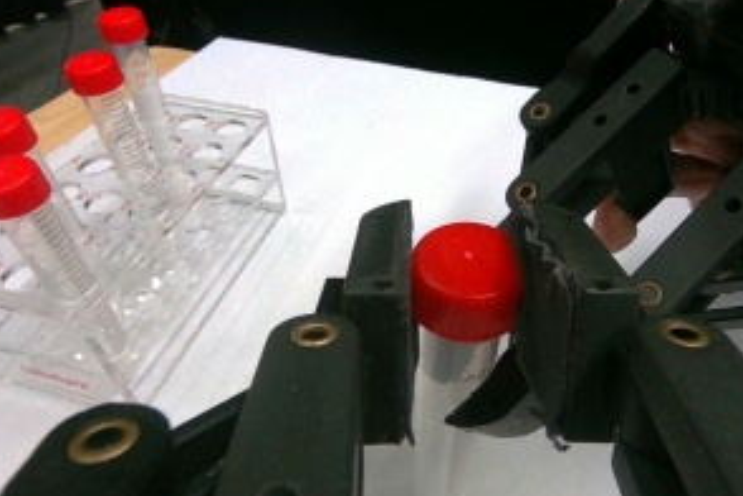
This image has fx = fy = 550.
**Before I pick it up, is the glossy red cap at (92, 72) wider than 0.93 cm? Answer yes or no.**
Yes.

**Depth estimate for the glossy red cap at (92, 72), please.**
22.8 cm.

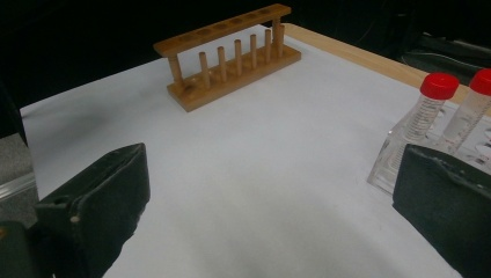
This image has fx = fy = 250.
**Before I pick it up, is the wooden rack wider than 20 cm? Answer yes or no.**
No.

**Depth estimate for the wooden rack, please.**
39.0 cm.

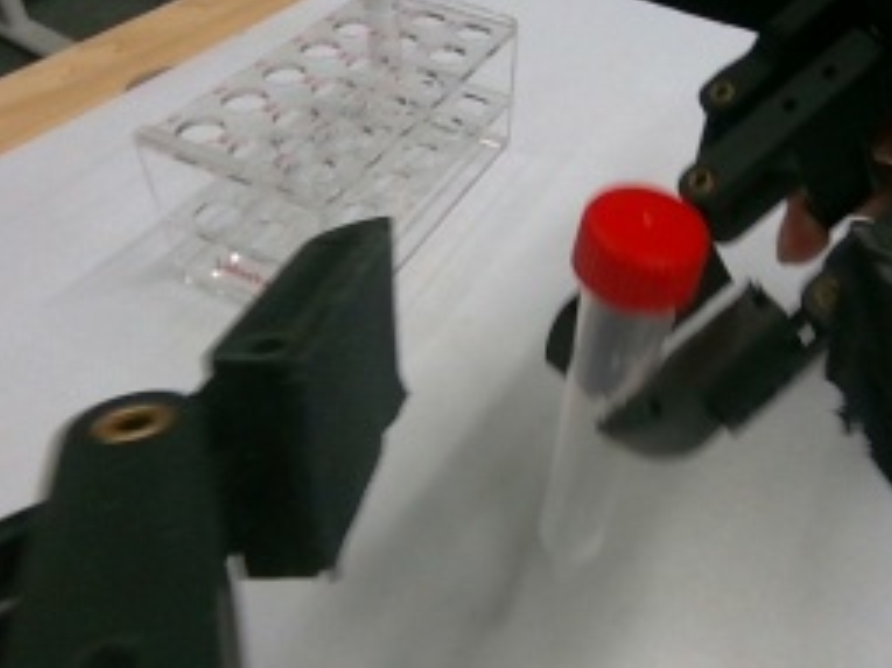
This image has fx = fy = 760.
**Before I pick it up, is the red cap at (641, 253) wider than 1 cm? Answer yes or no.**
Yes.

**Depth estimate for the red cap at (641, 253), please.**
11.7 cm.

